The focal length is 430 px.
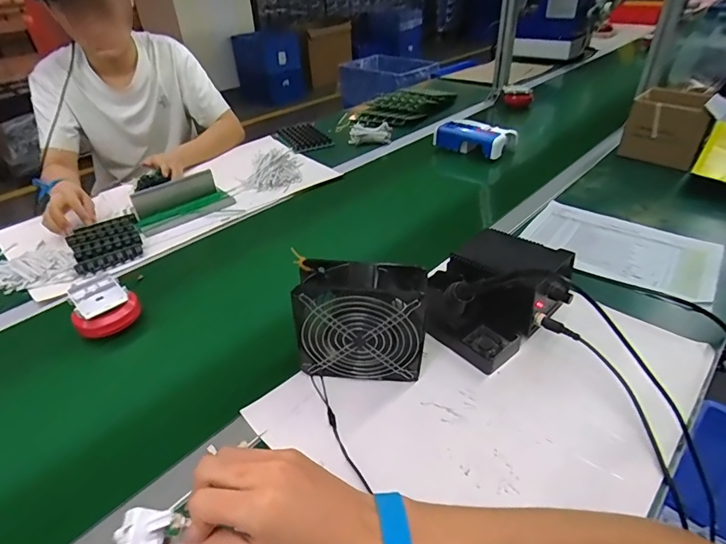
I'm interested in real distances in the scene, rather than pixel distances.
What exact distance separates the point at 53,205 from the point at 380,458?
0.75 metres

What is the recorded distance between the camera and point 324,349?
522mm

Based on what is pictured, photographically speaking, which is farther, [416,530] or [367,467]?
[367,467]

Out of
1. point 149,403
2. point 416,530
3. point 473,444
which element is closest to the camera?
point 416,530

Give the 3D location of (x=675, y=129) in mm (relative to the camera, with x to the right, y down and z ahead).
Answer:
(629, -287, 875)

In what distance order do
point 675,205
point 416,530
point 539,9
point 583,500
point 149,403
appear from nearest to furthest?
point 416,530
point 583,500
point 149,403
point 675,205
point 539,9

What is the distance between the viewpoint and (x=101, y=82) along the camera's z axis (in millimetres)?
1064

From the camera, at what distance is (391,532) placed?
0.939 feet

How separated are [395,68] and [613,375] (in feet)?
7.70

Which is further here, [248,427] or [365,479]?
[248,427]

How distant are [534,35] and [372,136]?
838 millimetres

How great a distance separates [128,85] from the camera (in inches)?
43.19

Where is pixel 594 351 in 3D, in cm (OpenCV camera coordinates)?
(28.6, 9.9, 53.7)

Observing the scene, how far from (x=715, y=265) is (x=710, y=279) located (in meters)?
0.03

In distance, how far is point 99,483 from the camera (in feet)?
1.97

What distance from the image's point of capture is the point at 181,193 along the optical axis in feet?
3.02

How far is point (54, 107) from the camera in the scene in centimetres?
103.6

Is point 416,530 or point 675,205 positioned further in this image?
point 675,205

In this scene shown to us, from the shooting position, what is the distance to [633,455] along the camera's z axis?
0.46 metres

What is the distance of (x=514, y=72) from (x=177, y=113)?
1.22 metres

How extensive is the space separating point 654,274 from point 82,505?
886mm

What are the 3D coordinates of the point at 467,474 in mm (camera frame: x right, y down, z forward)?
(109, 210, 451)

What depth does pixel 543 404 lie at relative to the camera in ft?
1.68
